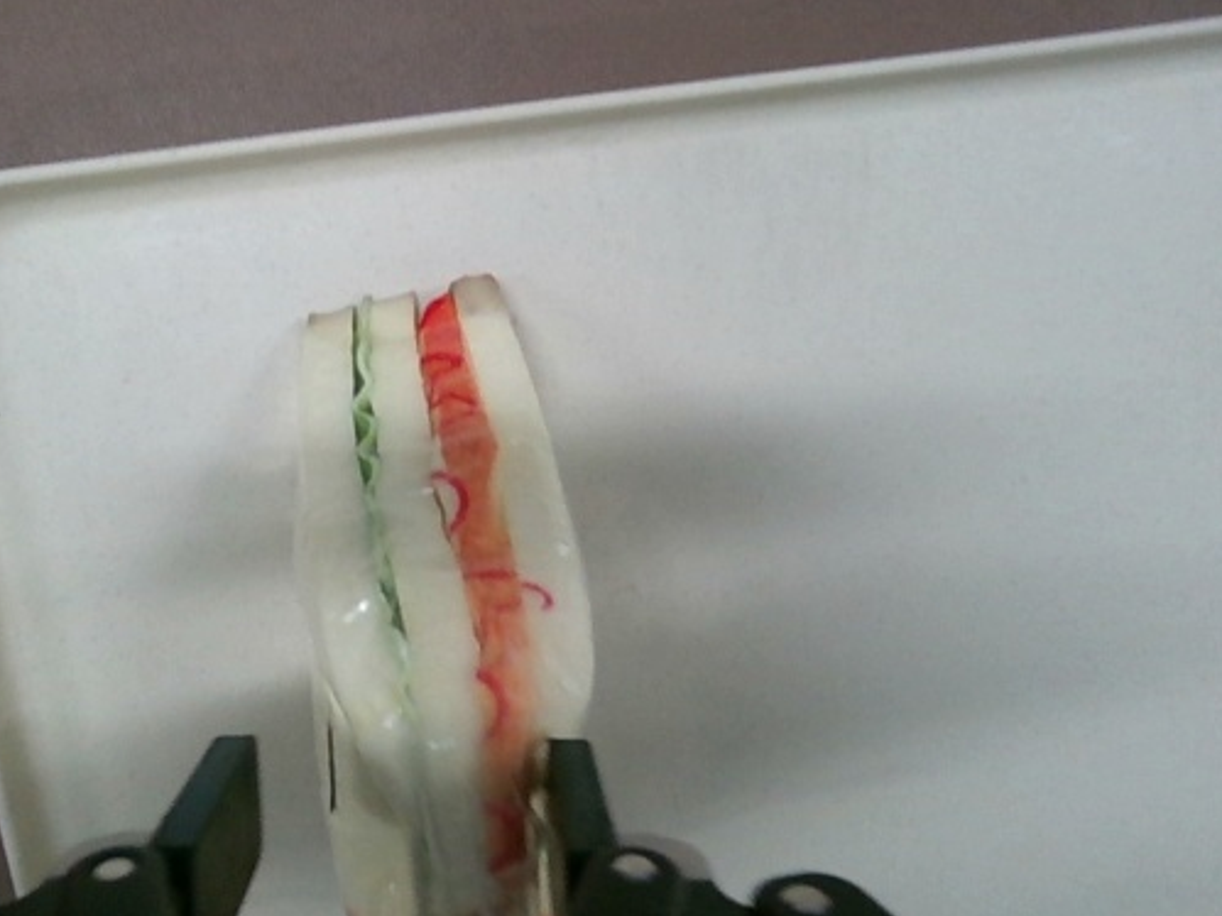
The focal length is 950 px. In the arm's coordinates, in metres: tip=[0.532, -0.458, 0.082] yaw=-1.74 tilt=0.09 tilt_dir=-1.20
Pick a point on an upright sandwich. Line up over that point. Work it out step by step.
Upright sandwich: at (434, 662)
Spot straight below the gripper: (406, 782)
Gap right in the picture ≈ 0.005 m
Gap up in the picture ≈ 0.025 m
Picture right, in the arm's axes = (cos(yaw), sin(yaw)) = (cos(-1.74), sin(-1.74)) = (-0.168, -0.986)
Picture up, in the arm's axes = (-sin(yaw), cos(yaw)) = (0.986, -0.168)
Move = gap right * picture right + gap up * picture up = 0.005 * (-0.168, -0.986) + 0.025 * (0.986, -0.168) = (0.024, -0.009) m
Target = tip + move = (0.532, -0.458) + (0.024, -0.009) = (0.556, -0.467) m
Length of the move = sqrt(0.024^2 + (-0.009)^2) = 0.026 m
Lined up already (within 0.02 m)? 0.026 >= 0.02, so no
